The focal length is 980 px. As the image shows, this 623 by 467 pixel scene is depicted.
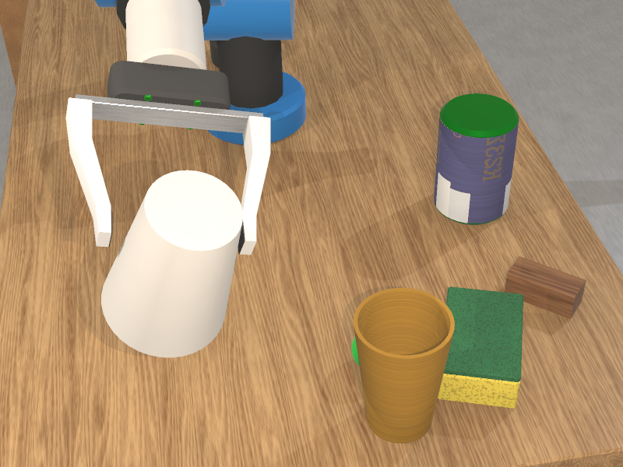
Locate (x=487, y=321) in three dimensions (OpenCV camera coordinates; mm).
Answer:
(145, 72, 808)

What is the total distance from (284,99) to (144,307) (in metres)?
0.536

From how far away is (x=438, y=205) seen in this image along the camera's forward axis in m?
0.976

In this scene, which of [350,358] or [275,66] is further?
[275,66]

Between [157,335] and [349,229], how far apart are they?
382 mm

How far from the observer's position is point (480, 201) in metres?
0.943

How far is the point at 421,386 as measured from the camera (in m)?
0.711

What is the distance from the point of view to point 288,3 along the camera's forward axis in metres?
0.990

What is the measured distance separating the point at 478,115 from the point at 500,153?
0.135 ft

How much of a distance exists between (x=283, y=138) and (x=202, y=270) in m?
0.533

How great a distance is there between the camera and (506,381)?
0.765 meters

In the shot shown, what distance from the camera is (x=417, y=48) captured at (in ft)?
4.089

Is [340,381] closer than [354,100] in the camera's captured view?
Yes

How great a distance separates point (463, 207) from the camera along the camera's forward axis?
3.117ft

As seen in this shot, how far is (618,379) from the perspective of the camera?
2.640ft

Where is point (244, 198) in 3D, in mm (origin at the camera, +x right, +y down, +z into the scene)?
(-44, -23, 647)
